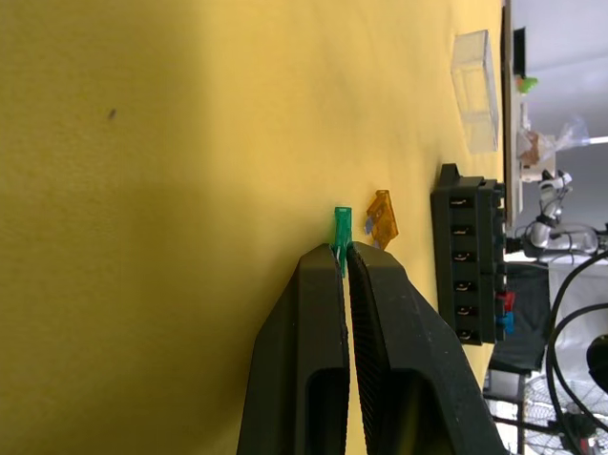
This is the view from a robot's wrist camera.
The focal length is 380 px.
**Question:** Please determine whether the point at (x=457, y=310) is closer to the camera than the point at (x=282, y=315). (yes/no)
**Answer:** No

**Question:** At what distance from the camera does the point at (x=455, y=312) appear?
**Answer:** It's 214 mm away.

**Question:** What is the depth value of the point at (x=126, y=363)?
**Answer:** It's roughly 59 mm from the lens.

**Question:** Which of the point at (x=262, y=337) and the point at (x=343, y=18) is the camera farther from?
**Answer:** The point at (x=343, y=18) is the farther one.

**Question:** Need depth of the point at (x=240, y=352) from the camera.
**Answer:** The point at (x=240, y=352) sits about 76 mm away.

